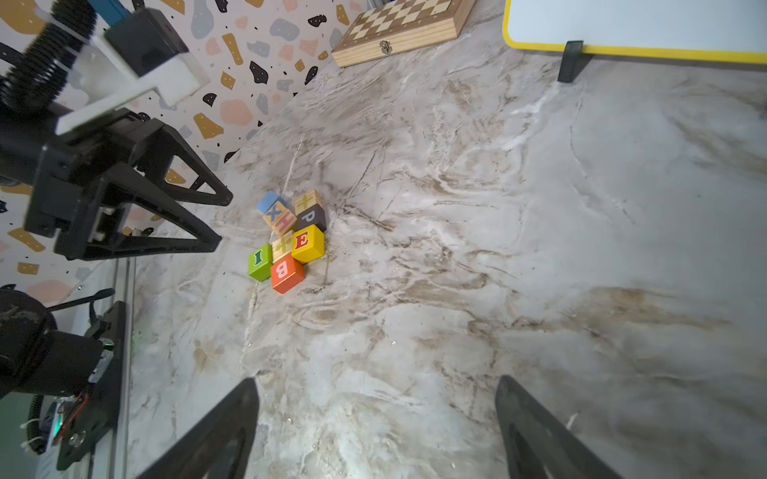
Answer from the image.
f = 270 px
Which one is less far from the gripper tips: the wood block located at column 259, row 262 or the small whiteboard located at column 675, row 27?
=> The wood block.
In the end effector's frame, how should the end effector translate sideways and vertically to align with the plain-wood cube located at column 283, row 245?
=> 10.8 cm to the left, 5.4 cm down.
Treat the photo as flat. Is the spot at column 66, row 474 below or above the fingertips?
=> Below.
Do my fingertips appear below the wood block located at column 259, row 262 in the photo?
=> Yes.
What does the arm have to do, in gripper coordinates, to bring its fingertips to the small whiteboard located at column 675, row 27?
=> 22.0 cm to the right, 13.0 cm up, 18.3 cm forward.
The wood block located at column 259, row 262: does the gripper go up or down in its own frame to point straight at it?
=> Down.
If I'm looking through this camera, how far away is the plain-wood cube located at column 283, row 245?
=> 30.1 cm.
